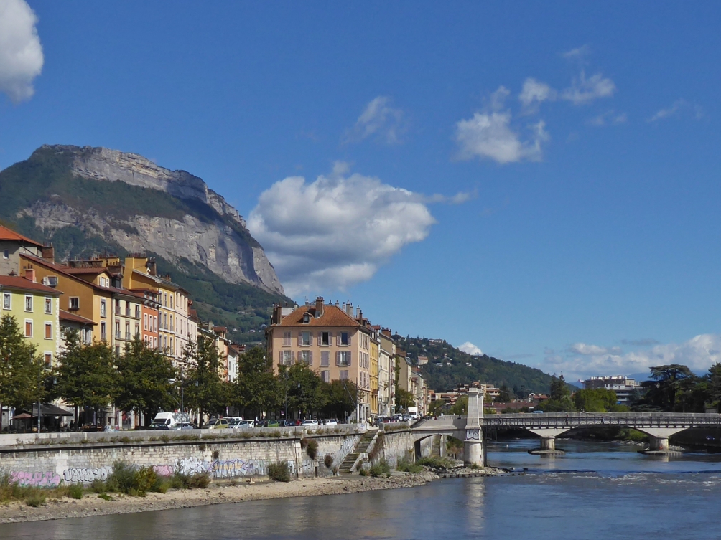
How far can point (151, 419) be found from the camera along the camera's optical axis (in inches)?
2891

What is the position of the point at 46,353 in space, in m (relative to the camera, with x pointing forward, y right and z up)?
(70.10, -20.56, -5.45)

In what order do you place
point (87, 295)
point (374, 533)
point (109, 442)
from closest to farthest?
point (374, 533)
point (109, 442)
point (87, 295)

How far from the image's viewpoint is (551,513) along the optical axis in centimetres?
5584

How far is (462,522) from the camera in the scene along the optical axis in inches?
2009

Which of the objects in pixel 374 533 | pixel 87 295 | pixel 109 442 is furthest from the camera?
pixel 87 295

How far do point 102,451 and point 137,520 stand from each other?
6.72 meters

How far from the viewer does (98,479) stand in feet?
174

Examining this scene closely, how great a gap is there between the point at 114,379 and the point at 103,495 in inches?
518

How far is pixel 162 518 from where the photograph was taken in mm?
48834

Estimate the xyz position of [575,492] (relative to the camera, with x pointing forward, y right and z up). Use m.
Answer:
(68.02, 13.49, -13.98)

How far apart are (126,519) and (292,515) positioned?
26.1 feet

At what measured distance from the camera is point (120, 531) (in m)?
44.4

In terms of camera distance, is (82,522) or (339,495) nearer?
(82,522)

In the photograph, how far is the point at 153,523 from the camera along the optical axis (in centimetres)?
4708

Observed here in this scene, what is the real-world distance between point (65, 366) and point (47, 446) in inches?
463

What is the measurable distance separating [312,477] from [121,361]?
14.0 meters

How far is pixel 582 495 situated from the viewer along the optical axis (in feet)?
215

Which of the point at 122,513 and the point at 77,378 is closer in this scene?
the point at 122,513

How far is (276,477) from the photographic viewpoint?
63.9m

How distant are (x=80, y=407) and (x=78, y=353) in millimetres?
6167

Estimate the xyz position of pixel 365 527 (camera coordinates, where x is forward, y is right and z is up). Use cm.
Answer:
(4799, 24, -1147)

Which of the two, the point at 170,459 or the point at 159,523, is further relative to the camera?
the point at 170,459
